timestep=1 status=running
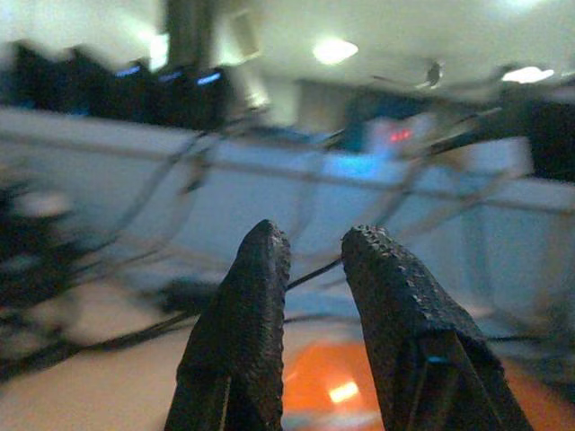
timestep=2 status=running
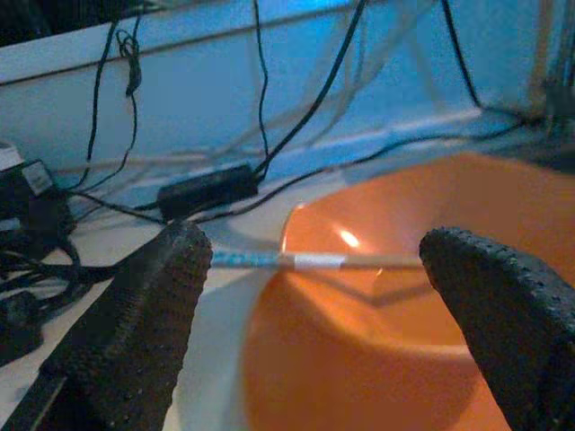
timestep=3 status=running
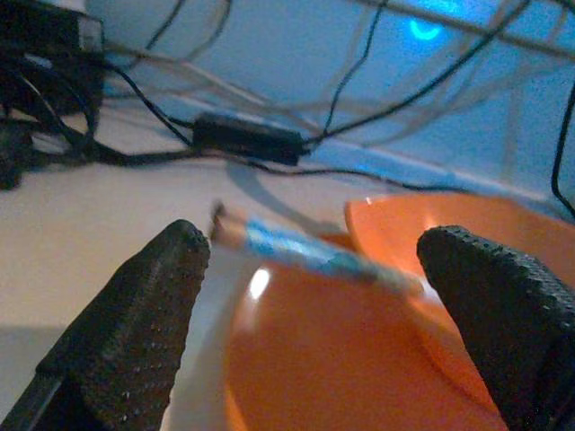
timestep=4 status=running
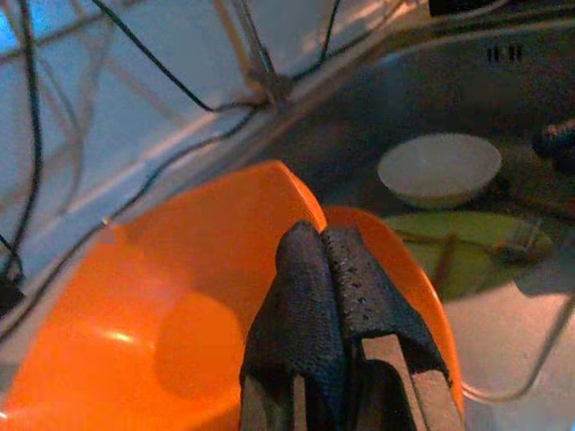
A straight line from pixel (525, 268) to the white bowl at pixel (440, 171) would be 180mm long.
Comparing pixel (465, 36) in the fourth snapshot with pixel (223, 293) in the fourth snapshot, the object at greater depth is pixel (465, 36) in the fourth snapshot.
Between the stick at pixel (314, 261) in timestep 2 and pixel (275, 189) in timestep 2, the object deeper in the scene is pixel (275, 189) in timestep 2.
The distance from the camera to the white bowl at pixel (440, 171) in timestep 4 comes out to 513mm.
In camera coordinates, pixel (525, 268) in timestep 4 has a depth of 383mm.
